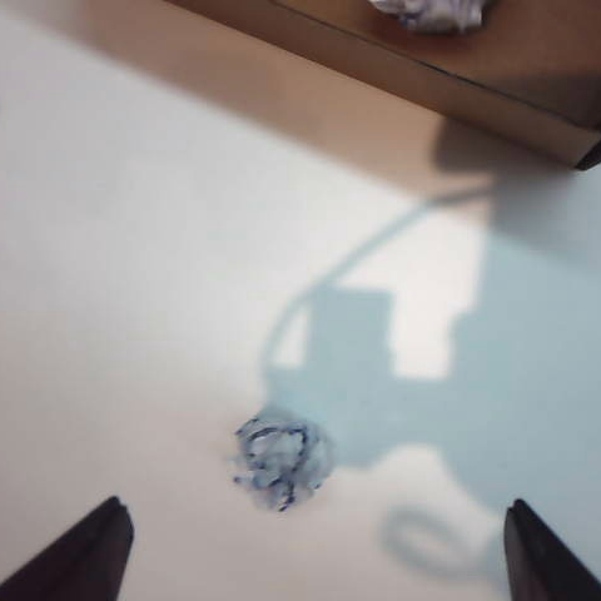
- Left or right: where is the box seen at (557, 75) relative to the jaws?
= right
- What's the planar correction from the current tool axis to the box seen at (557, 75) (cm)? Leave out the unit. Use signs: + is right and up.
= 6.6, 4.6
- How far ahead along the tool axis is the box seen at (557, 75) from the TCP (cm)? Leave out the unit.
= 13.8
